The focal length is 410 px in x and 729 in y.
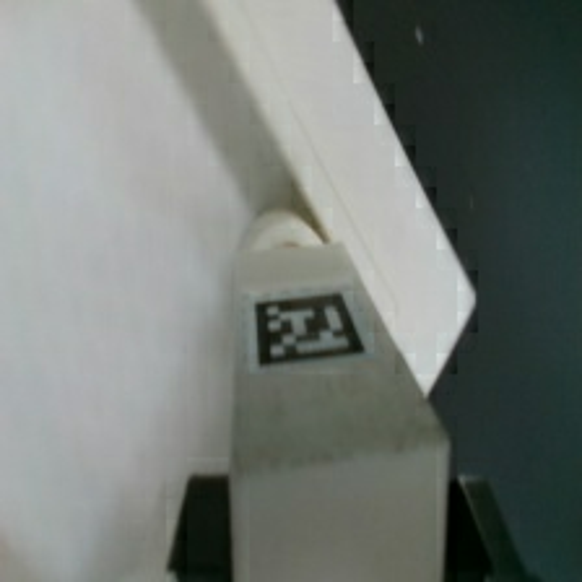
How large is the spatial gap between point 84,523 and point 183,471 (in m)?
0.036

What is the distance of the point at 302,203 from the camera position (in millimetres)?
139

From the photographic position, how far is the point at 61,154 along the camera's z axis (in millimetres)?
136

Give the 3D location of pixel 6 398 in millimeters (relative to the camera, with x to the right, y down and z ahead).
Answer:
(-100, 22, 142)

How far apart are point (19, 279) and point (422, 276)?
0.134 m

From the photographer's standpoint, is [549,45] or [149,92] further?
[549,45]

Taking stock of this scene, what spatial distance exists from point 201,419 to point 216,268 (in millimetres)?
33

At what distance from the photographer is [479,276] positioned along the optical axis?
16.8cm

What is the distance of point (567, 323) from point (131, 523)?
18.5cm

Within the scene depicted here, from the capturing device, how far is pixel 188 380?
5.94 inches

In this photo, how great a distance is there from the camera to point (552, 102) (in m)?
0.165

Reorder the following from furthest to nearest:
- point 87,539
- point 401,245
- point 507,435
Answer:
point 507,435, point 87,539, point 401,245

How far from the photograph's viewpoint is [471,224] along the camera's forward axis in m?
0.165

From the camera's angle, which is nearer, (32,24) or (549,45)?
(32,24)

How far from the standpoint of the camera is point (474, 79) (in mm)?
159

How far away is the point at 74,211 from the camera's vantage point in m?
0.139

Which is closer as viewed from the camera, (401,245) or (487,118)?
(401,245)

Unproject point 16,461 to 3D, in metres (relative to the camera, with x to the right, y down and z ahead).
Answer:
(-0.098, 0.035, 0.144)

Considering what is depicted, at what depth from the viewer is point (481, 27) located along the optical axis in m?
0.157

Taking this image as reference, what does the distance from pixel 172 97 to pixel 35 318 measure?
0.063 meters

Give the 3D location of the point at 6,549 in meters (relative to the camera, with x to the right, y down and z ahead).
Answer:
(-0.104, 0.053, 0.147)

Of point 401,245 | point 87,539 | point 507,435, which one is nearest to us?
point 401,245
